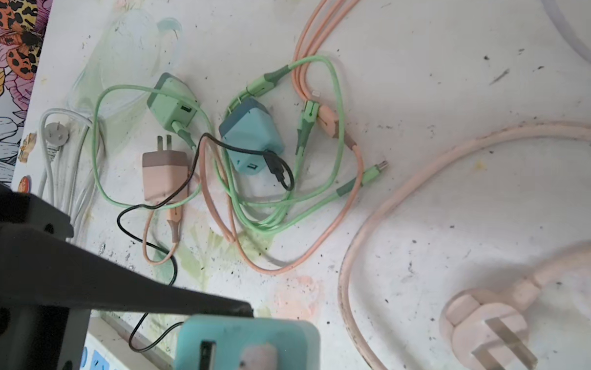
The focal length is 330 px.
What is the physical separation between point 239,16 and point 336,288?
10.21 inches

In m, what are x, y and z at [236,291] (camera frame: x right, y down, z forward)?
(-0.052, 0.086, 0.275)

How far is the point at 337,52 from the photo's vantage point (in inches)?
10.46

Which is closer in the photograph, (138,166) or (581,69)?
(581,69)

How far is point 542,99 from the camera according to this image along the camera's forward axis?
0.191 m

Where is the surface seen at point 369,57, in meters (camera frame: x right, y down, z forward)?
(0.053, -0.086, 0.250)

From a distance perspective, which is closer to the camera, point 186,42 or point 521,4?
point 521,4

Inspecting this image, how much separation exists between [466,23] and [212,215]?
23.8 centimetres

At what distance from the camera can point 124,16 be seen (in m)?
0.456

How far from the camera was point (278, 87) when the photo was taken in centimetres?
29.0

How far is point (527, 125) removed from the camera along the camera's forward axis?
0.189 meters

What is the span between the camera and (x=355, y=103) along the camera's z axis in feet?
0.815

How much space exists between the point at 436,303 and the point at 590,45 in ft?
0.495

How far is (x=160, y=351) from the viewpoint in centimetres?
31.0

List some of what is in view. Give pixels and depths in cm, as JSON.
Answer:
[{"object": "flat-pin plug", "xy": [486, 340], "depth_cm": 15.8}]

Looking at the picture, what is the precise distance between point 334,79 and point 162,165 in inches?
6.95

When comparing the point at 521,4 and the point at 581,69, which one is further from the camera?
the point at 521,4

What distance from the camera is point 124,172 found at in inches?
15.51
